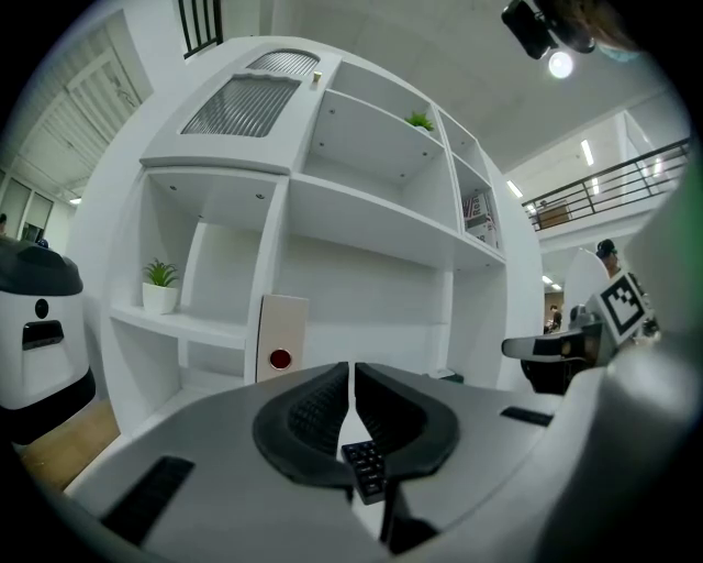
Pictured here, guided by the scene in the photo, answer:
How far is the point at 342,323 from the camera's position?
0.539 metres

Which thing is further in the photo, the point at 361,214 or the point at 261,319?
the point at 361,214

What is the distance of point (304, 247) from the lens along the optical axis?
51.6 centimetres

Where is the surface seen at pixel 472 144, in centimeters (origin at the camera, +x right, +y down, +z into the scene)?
(59.7, -66.6, 55.9)

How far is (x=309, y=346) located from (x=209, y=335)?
0.318 meters

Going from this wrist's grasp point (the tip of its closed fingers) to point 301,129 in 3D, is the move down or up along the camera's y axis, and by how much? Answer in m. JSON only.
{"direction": "up", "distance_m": 0.325}

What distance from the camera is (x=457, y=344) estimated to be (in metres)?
0.602

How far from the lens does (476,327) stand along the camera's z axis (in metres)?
0.540

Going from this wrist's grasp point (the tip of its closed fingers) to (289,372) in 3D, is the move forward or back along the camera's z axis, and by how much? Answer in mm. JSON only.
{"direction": "forward", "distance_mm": 82}

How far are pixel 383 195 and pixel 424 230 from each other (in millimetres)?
319

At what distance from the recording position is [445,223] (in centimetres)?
40.1

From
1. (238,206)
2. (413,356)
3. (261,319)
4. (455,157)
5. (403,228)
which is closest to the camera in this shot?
(261,319)

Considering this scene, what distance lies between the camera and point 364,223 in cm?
36.4

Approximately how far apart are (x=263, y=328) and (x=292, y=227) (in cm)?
30.7

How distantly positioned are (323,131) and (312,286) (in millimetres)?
494

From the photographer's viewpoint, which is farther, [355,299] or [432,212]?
[355,299]

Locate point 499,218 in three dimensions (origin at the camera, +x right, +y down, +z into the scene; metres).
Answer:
(0.555, -0.235, 0.474)

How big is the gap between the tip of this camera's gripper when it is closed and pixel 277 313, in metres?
0.132

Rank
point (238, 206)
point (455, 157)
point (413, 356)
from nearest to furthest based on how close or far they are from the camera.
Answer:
1. point (238, 206)
2. point (455, 157)
3. point (413, 356)

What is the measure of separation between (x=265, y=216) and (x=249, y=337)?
26.2 cm

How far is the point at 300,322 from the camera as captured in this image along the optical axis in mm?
205

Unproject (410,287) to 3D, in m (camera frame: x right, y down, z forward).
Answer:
(0.238, 0.026, 0.635)

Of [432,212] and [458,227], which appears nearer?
[458,227]

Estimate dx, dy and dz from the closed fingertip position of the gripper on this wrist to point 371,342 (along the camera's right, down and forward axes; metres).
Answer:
(0.068, 0.164, 0.453)

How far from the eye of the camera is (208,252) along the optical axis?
0.408 m

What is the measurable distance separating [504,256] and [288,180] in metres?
0.680

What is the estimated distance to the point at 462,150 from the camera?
0.612 metres
